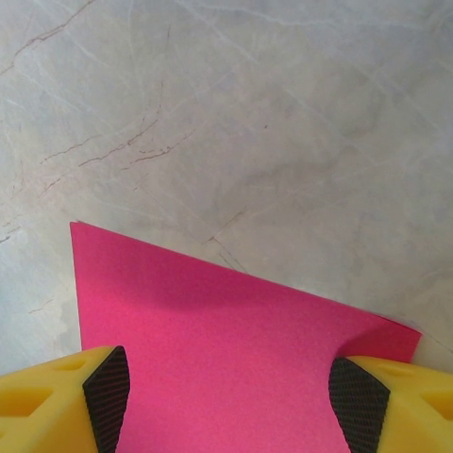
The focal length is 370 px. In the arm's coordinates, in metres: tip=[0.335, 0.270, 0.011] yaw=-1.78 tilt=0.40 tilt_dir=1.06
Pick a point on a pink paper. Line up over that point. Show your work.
Pink paper: at (232, 349)
Spot straight below the gripper: (246, 351)
Gap right in the picture ≈ -0.003 m
Gap up in the picture ≈ 0.000 m
Picture right, in the arm's axes = (cos(yaw), sin(yaw)) = (cos(-1.78), sin(-1.78)) = (-0.208, -0.978)
Picture up, in the arm's axes = (-sin(yaw), cos(yaw)) = (0.978, -0.208)
Move = gap right · picture right + gap up · picture up = -0.003 · (-0.208, -0.978) + 0.000 · (0.978, -0.208) = (0.001, 0.003) m
Goal = tip + move = (0.335, 0.270) + (0.001, 0.003) = (0.336, 0.273) m
Length of the move = √(0.001² + 0.003²) = 0.003 m
Lined up before moving (within 0.02 m)? 0.003 < 0.02, so yes
